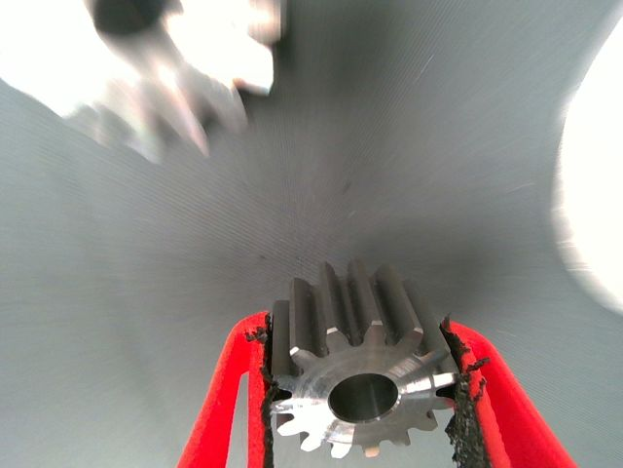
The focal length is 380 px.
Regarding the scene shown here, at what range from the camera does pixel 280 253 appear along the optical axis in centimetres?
12.5

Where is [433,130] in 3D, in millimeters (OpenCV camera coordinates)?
(33, -31, 108)

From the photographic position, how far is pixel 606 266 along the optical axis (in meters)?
0.13

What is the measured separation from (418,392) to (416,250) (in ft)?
0.19

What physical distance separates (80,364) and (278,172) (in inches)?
4.33

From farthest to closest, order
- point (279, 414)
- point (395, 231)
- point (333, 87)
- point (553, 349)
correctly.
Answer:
point (553, 349), point (395, 231), point (333, 87), point (279, 414)

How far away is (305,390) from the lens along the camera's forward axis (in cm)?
7.8

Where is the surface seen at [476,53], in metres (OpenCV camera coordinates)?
(0.042, -0.049, 0.099)

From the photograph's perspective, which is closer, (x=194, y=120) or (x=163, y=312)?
(x=194, y=120)

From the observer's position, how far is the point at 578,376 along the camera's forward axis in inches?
6.33

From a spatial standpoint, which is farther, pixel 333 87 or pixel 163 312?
pixel 163 312

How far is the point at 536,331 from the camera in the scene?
147 mm

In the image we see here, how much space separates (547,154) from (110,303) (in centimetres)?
15.0

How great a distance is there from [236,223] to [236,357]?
2.01 inches

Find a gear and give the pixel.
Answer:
(355,375)

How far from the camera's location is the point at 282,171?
0.367ft

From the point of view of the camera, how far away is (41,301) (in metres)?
0.13

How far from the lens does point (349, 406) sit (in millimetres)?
84
